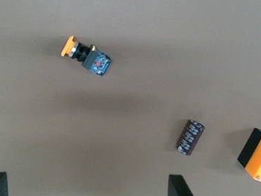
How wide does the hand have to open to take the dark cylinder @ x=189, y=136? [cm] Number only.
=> 3.2
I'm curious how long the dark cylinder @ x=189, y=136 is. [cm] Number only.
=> 6.7
